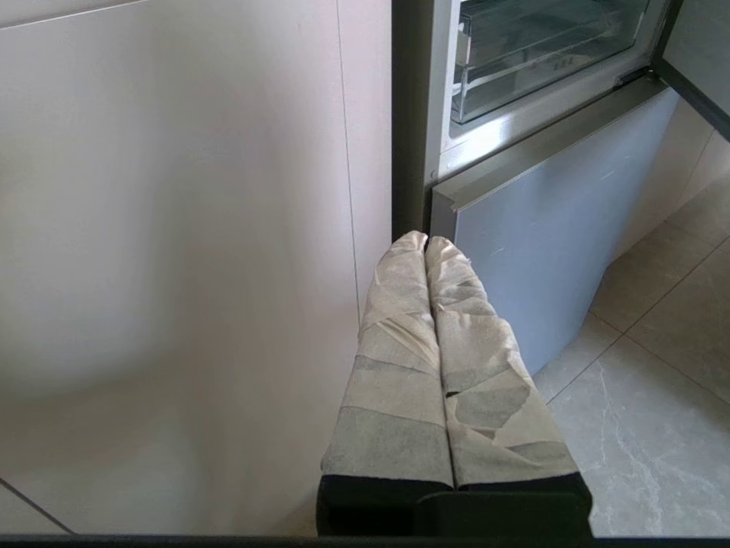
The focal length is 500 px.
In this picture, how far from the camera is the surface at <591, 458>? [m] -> The camera is separated from the surface at <591, 458> by 1.138 metres.
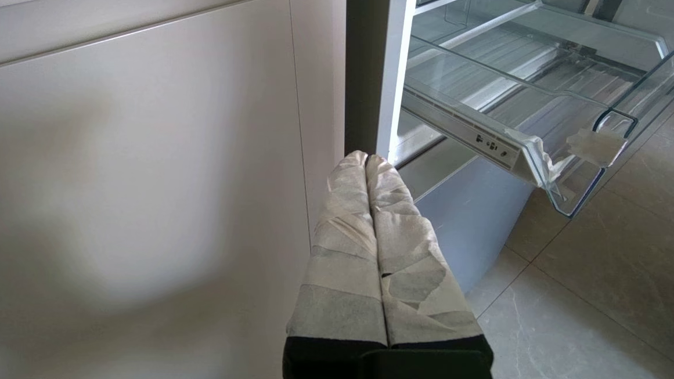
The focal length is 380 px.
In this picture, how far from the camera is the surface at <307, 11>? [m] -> The camera is separated from the surface at <307, 11> by 0.313 metres.
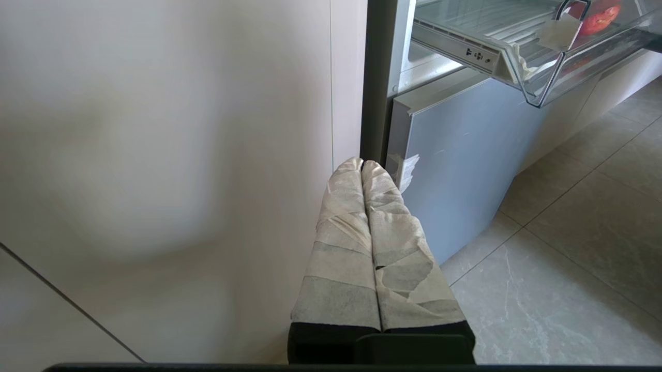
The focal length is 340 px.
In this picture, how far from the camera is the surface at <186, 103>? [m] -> The camera is separated from the surface at <186, 103> by 0.384 metres.
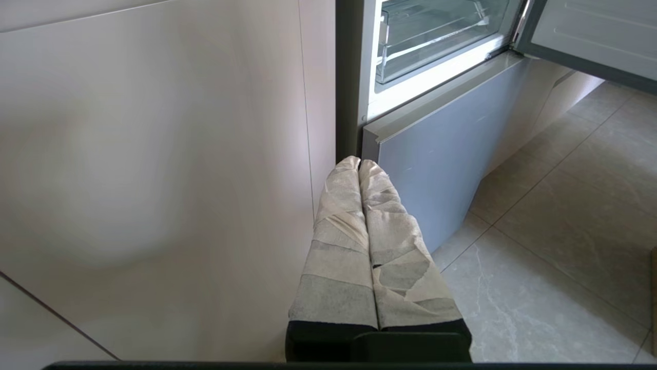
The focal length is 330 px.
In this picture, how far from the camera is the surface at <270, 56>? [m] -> The camera is separated from the surface at <270, 56> by 0.449 metres.
